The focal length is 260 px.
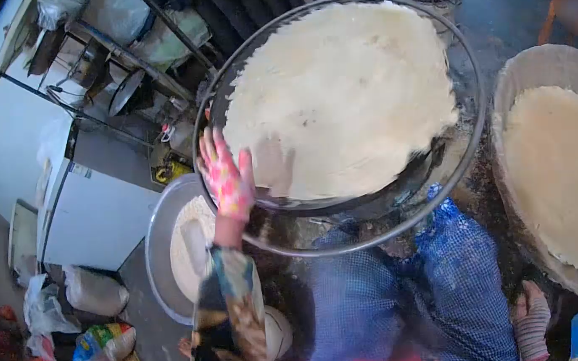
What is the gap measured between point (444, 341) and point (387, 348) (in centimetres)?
10.6

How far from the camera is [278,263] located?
3.424ft

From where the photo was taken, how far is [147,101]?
1.297m

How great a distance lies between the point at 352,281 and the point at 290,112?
395 mm

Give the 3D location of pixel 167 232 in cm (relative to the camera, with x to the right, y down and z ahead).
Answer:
(-53.6, 20.7, 101.4)

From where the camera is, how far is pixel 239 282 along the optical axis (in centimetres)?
36.2

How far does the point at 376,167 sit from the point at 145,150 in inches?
51.49

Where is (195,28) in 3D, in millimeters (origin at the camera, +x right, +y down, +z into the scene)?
(-564, -824, 1185)

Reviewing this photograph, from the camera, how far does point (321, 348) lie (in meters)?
0.432

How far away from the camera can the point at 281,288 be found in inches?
38.07

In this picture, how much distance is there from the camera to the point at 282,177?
0.544 m

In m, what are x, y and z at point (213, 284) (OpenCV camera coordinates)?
(-0.114, 0.143, 0.338)

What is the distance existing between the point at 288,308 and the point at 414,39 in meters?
0.991

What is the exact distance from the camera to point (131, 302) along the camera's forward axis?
5.020 feet

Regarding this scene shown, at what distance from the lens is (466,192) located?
0.778m

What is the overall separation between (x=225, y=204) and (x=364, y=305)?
32.6 cm

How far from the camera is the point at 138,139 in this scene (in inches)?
51.08

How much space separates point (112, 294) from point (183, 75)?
5.198 feet
